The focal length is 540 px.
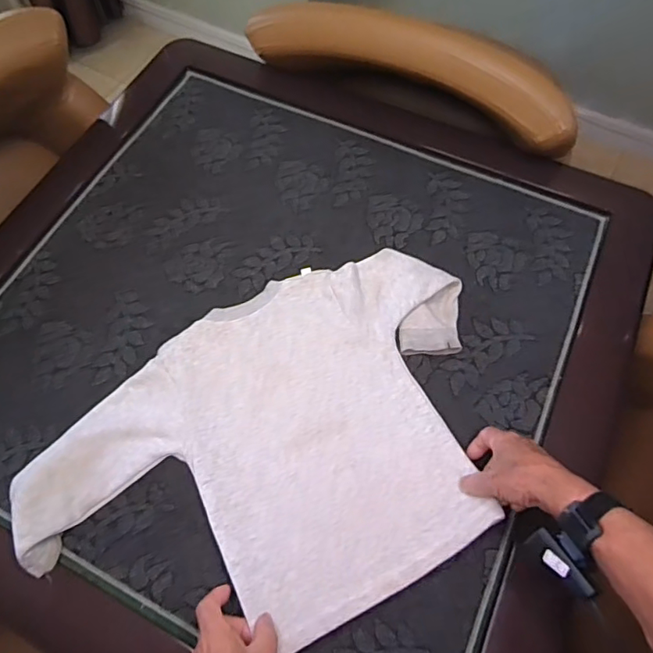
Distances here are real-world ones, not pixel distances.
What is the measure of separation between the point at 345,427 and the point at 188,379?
0.721 ft

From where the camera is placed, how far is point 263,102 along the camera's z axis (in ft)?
3.192

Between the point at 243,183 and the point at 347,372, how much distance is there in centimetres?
38.2

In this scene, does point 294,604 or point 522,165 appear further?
point 522,165

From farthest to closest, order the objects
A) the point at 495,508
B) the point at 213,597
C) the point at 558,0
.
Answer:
the point at 558,0, the point at 495,508, the point at 213,597

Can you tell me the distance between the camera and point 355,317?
30.47 inches

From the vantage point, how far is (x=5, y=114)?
947mm

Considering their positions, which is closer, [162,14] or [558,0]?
[558,0]

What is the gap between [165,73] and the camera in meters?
1.012

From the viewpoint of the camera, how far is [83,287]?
0.803 meters

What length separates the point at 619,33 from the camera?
160.8 centimetres

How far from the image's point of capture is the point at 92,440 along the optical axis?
69.5cm

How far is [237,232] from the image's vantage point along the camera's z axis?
2.787ft

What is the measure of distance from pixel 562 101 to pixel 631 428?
0.605 m

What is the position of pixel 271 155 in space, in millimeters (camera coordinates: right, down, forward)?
(-98, -302, 927)

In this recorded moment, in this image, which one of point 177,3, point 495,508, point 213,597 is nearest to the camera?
point 213,597

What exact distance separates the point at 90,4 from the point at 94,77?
284mm

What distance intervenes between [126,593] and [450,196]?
727 mm

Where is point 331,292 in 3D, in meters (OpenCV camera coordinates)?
(0.005, -0.051, 0.784)

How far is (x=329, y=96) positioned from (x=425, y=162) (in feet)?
0.857

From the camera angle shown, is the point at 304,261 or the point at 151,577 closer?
the point at 151,577

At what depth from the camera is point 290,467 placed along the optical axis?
688mm

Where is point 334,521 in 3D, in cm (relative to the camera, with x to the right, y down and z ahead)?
(0.8, 23.2, 65.8)
